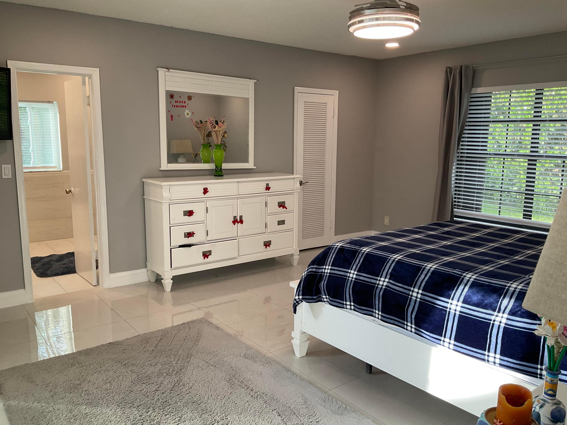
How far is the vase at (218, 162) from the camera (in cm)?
517.1
